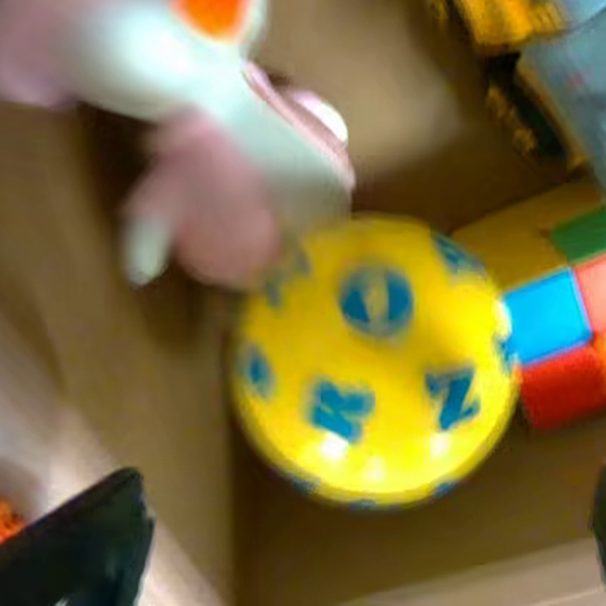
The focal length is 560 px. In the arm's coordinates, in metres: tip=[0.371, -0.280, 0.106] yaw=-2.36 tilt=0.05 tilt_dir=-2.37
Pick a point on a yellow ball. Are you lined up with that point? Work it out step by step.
Yellow ball: at (372, 381)
Going straight down, the gripper lands at: (365, 355)
Error right in the image ≈ 0.002 m
Error up in the image ≈ -0.006 m
Image right, in the arm's axes = (cos(yaw), sin(yaw)) = (cos(-2.36), sin(-2.36)) = (-0.710, -0.704)
Image up, in the arm's axes = (-sin(yaw), cos(yaw)) = (0.704, -0.710)
Move = error right × image right + error up × image up = 0.002 × (-0.710, -0.704) + (-0.006) × (0.704, -0.710) = (-0.006, 0.003) m
Target = tip + move = (0.371, -0.280) + (-0.006, 0.003) = (0.365, -0.277) m
Distance to move = √((-0.006)² + 0.003²) = 0.007 m
Lined up (within 0.02 m)? 0.007 < 0.02, so yes
